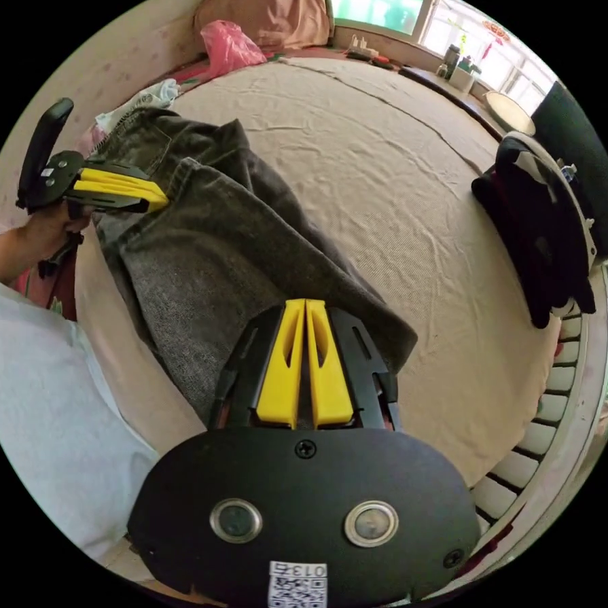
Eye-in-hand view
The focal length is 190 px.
camera-to-surface at (275, 154) distance (cm) = 21.2
more remote of the surface at (356, 143) and the surface at (186, 417) = surface at (356, 143)
nearer to lens (the surface at (400, 443) / the surface at (366, 265)) = surface at (400, 443)
camera depth of the surface at (392, 226) (cm) = 20.0
the surface at (146, 414) camera depth (cm) = 15.8
dist the surface at (275, 154) to the surface at (400, 443) (cm) = 30.5
